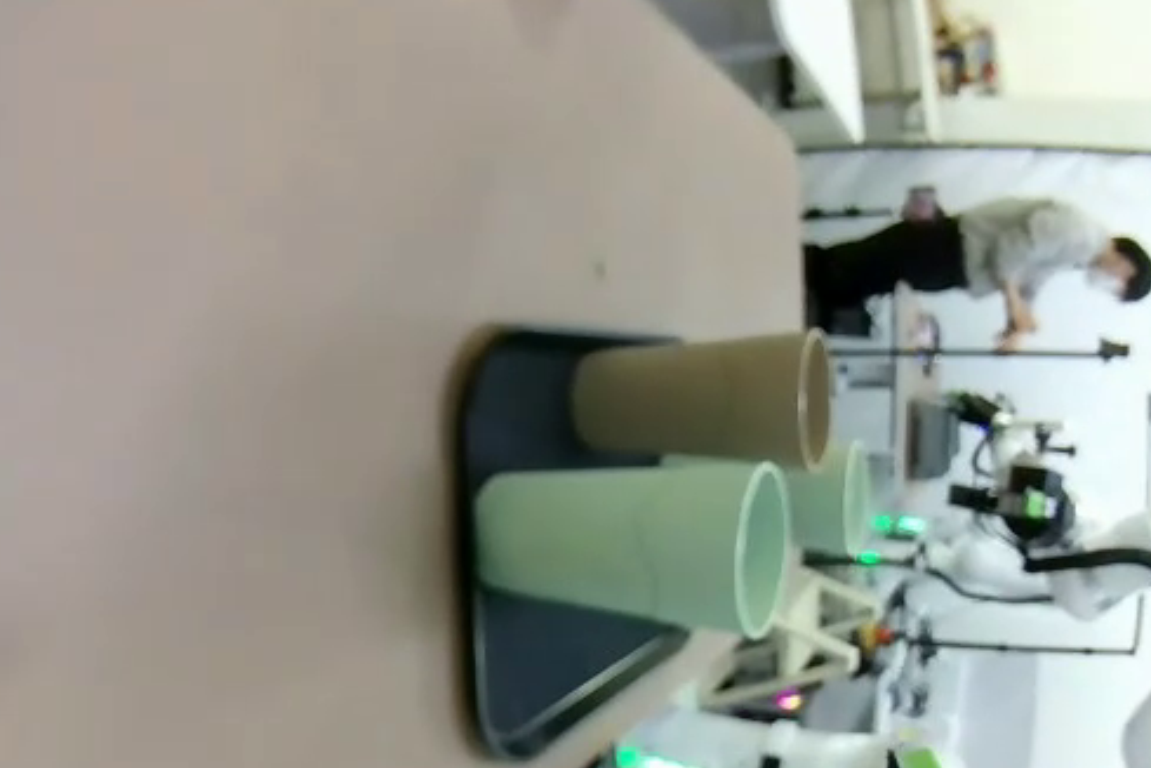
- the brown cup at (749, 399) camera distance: 48.7 cm.
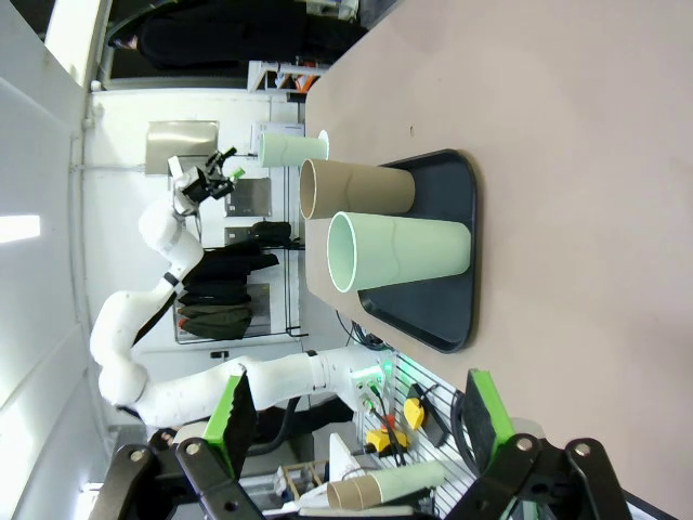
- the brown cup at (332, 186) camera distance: 50.7 cm.
